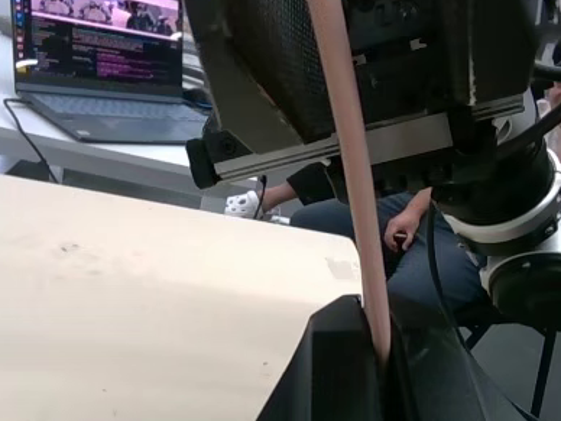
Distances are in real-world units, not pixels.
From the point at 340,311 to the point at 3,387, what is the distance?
312 mm

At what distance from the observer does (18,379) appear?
0.338 metres

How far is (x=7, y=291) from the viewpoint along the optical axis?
0.425m

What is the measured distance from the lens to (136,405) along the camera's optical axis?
1.112ft

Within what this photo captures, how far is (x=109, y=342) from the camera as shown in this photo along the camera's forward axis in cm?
39.4

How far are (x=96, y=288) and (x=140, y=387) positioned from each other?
0.126 meters

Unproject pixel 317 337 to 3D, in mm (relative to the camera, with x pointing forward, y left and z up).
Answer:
(74, -5, -17)

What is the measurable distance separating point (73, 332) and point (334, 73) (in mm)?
376

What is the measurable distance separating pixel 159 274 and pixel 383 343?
0.445m

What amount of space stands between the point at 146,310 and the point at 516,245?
282mm

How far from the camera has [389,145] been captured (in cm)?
15.3

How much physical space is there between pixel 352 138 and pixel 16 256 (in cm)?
46.4

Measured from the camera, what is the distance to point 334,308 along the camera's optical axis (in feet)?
0.263

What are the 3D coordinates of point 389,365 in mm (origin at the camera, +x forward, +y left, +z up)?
(72, -14, -20)

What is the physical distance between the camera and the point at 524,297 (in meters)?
0.293

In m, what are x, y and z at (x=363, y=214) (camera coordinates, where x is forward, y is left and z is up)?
(0.074, -0.011, -0.001)

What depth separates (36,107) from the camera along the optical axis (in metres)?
0.929

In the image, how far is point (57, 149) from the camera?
2.751ft
